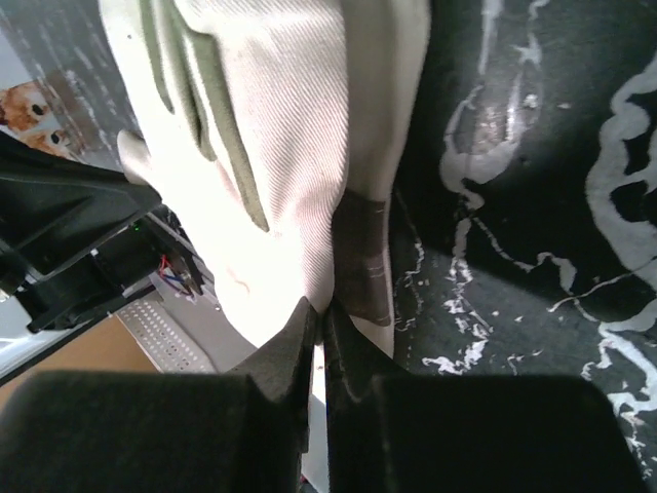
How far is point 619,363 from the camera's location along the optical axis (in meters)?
0.113

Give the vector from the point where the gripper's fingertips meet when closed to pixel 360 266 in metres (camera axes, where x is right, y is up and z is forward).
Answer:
(0.016, 0.013, 0.018)

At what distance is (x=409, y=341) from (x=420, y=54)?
13.2 centimetres

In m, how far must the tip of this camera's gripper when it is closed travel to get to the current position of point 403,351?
0.074

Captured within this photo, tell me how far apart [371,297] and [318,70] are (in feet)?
0.340

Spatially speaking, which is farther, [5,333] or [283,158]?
[5,333]

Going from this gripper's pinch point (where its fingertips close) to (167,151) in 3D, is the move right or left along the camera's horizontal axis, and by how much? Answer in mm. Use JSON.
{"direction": "left", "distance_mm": 71}

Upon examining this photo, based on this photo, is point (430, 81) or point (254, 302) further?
point (254, 302)

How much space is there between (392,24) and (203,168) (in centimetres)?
10.1

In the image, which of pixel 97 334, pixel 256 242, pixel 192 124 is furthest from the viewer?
pixel 97 334

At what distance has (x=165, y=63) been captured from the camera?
14.1 centimetres

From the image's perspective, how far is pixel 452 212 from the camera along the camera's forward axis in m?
0.128

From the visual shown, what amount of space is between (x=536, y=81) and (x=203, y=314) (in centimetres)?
55.0

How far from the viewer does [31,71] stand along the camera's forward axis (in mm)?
529

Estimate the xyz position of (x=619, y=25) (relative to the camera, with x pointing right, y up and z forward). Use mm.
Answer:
(53, 41, 73)

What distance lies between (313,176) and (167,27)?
72 mm

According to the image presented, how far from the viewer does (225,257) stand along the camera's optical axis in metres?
0.211

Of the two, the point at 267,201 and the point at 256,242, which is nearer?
the point at 267,201

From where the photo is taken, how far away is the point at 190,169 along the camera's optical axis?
18.0 centimetres

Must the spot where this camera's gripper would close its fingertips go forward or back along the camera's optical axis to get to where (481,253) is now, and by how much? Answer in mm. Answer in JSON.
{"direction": "back", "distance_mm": 21}

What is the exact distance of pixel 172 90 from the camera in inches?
5.80

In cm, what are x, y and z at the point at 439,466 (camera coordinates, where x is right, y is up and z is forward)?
(0.8, -1.6, 2.9)

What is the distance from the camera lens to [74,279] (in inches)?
16.62

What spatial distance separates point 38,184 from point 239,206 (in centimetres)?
13.7

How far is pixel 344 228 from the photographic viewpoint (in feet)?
0.518

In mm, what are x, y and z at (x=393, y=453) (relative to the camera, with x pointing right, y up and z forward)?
(5, -15, 29)

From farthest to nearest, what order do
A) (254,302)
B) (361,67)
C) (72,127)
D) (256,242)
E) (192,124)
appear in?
(72,127) → (254,302) → (256,242) → (192,124) → (361,67)
